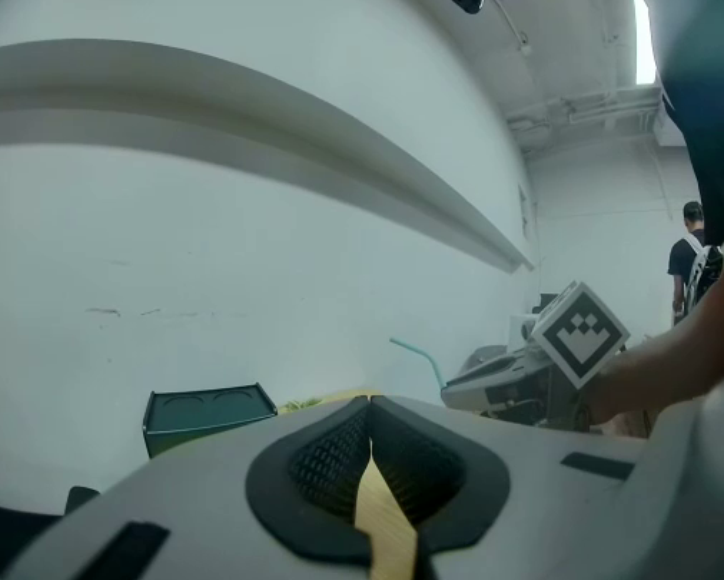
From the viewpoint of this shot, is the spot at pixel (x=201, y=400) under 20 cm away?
Nope
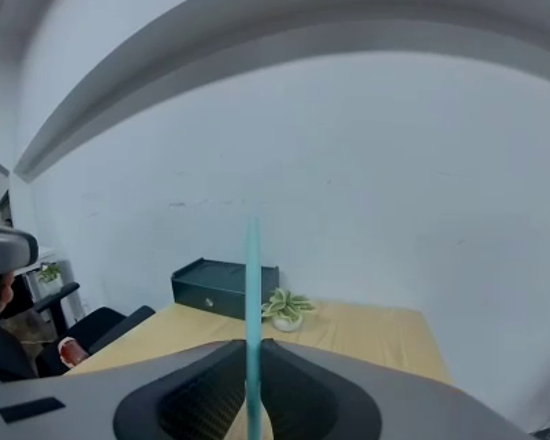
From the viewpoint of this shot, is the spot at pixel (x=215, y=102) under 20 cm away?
Nope
